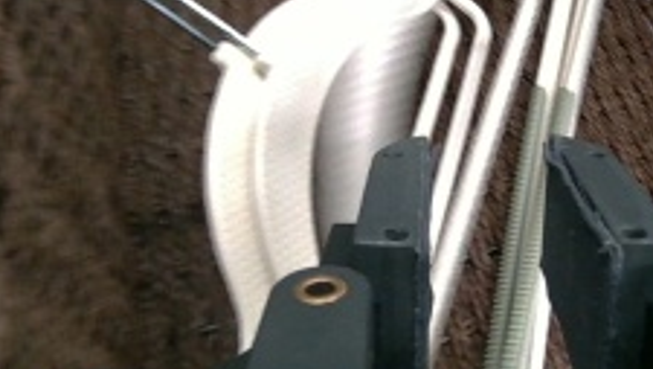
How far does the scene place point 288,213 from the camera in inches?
7.20

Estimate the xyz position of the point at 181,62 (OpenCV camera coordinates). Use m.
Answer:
(-0.061, -0.053, 0.284)

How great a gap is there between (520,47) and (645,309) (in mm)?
225

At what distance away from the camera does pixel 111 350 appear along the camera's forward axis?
0.609 ft

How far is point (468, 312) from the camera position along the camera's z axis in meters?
0.228

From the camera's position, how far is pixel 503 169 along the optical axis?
25.4cm

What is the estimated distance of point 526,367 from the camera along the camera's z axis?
0.214 m

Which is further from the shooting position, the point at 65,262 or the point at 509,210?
the point at 509,210

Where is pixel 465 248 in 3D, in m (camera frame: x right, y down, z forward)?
(0.054, 0.025, 0.238)

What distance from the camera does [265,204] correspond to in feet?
0.586

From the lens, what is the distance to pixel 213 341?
0.224 m

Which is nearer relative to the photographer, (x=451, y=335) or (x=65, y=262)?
(x=65, y=262)

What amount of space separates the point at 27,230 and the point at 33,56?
0.154 ft

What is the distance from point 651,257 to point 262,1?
25.9 cm

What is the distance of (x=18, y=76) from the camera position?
15.0cm

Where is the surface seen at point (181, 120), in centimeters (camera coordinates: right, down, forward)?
(-5.8, -2.6, 26.9)

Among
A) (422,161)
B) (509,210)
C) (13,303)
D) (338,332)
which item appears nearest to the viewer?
(338,332)

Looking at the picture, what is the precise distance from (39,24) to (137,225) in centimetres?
9.3

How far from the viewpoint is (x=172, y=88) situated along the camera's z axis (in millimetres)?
277

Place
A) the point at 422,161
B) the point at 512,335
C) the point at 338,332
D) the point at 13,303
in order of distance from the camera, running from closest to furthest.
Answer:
1. the point at 338,332
2. the point at 422,161
3. the point at 13,303
4. the point at 512,335

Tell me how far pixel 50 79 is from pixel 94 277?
0.053 m

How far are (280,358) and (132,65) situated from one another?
0.792 feet

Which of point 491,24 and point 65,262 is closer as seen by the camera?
point 65,262
